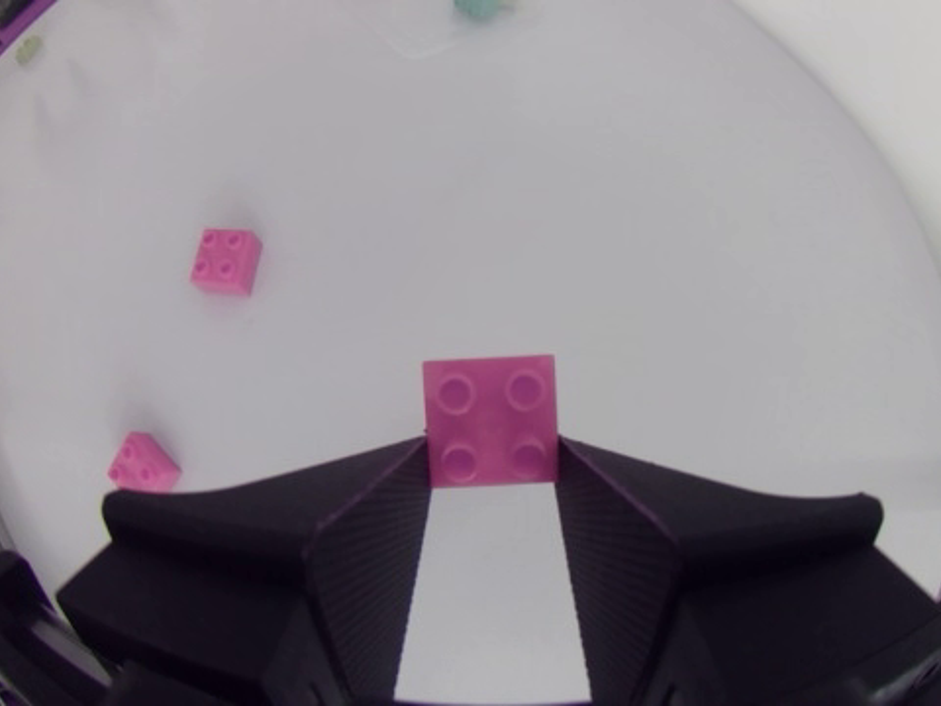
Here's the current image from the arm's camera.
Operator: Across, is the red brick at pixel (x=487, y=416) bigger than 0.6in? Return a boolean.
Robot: true
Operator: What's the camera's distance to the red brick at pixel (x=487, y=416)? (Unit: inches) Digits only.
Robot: 3.8
